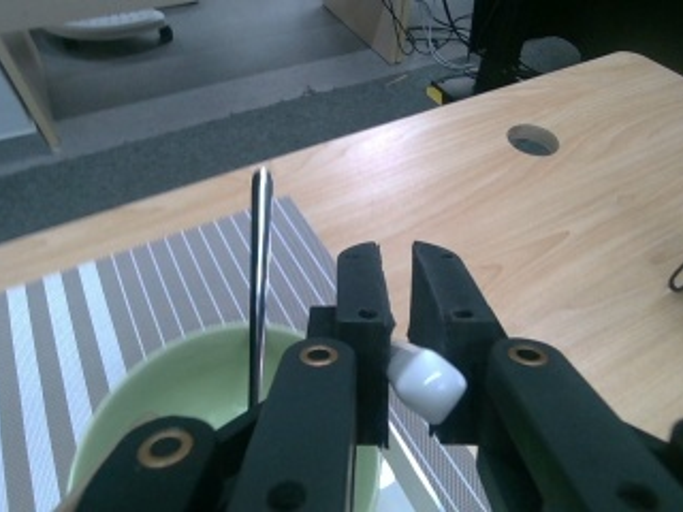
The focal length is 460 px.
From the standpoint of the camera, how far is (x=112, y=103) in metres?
1.494

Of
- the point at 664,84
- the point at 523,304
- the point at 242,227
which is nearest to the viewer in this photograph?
the point at 523,304

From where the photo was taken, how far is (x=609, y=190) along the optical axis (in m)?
0.397

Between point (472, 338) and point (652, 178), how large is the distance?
16.89 inches

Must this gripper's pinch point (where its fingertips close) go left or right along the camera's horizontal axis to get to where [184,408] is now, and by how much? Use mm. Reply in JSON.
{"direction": "left", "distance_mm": 87}

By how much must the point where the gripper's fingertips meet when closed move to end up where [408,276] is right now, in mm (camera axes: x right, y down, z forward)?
(37, 7, 217)

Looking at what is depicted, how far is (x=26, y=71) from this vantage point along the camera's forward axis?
1.300 metres

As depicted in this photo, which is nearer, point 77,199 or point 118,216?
point 118,216

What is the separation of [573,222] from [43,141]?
57.84 inches

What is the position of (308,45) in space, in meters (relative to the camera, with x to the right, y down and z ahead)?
(-0.127, -0.813, 1.786)

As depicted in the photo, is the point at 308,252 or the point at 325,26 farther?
the point at 325,26

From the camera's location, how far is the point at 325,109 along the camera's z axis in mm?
1508

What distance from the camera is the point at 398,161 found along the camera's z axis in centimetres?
41.3

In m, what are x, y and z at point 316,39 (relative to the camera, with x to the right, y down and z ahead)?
(-0.096, -0.855, 1.822)

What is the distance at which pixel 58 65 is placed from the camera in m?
1.635

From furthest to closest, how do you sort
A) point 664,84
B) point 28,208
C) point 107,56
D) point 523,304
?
point 107,56 → point 28,208 → point 664,84 → point 523,304

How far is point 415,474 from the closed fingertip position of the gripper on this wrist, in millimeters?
156

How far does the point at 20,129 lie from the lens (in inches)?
50.21

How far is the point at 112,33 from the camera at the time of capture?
1614 millimetres

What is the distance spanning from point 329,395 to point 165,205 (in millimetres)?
342

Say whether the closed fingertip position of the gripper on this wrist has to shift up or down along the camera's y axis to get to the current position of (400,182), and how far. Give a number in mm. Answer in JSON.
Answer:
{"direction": "up", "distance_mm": 70}

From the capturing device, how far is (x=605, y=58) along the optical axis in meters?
0.550

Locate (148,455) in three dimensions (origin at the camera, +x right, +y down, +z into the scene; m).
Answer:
(-0.023, 0.024, 0.056)

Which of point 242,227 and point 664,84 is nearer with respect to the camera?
point 242,227

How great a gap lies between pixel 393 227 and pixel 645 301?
18.6cm

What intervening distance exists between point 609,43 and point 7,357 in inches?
64.43

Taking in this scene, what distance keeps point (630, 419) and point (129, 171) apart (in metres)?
1.306
